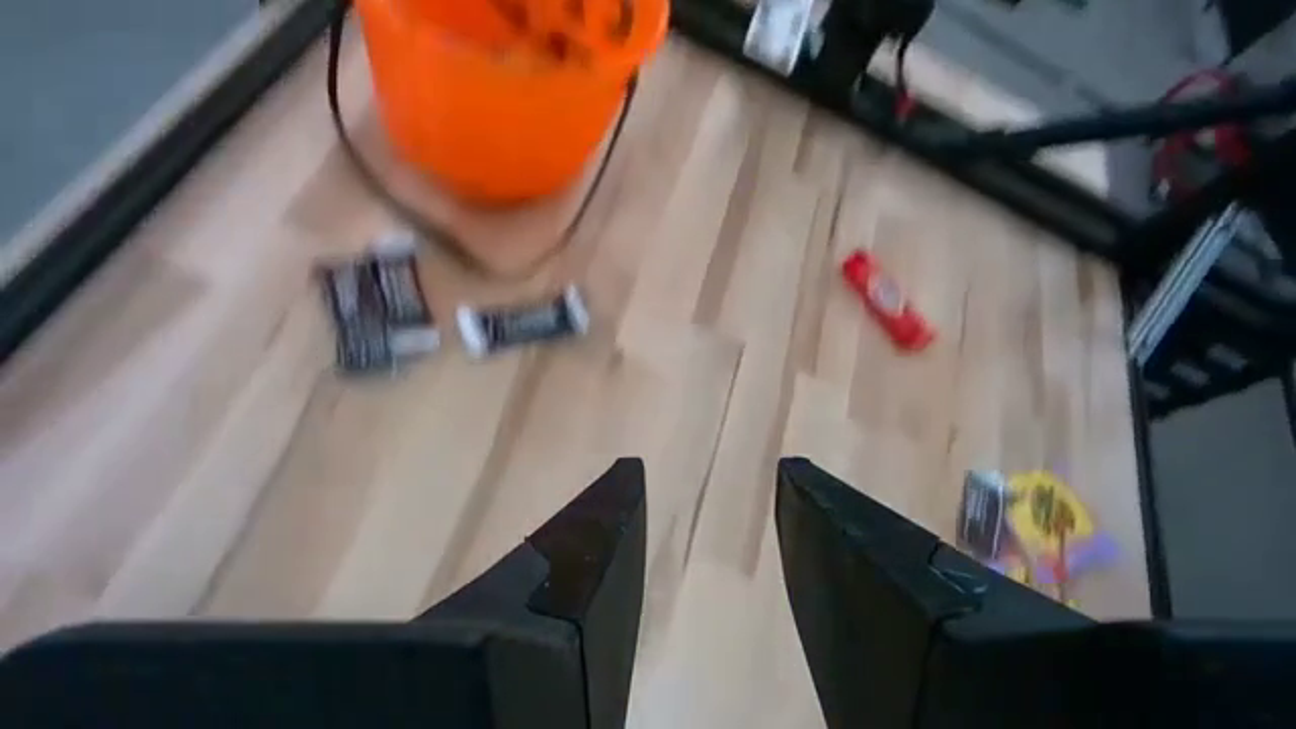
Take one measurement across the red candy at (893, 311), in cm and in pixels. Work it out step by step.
Physical size ≈ 9.3 cm
Edges: (849, 255), (922, 347)
Size in pixels = sqrt((922 - 849)^2 + (347 - 255)^2) = 117 px
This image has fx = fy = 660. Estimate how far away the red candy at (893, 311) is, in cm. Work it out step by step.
Depth = focal length * physical size / size in pixels = 660 * 9.3 / 117 = 52.5 cm
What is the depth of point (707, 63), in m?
0.589
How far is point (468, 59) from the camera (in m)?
0.325
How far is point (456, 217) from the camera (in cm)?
43.7
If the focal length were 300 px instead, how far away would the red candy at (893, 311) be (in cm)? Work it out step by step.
Depth = focal length * physical size / size in pixels = 300 * 9.3 / 117 = 23.8 cm
